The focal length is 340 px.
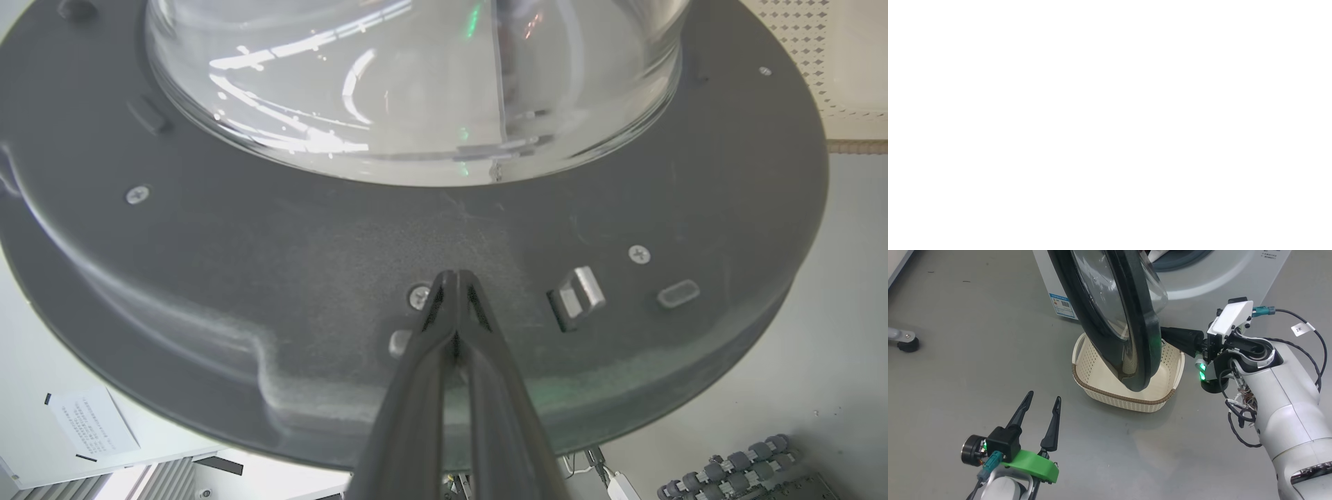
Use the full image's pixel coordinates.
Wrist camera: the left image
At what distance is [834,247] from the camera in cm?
38.1

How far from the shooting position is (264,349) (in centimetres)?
11.2

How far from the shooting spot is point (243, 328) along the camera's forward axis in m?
0.11

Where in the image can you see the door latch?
(576, 296)

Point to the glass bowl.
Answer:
(416, 69)

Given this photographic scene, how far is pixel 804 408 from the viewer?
1.367ft

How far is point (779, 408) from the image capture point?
1.473 ft

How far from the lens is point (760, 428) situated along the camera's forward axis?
1.566 feet

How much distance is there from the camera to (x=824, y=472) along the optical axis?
0.39 metres
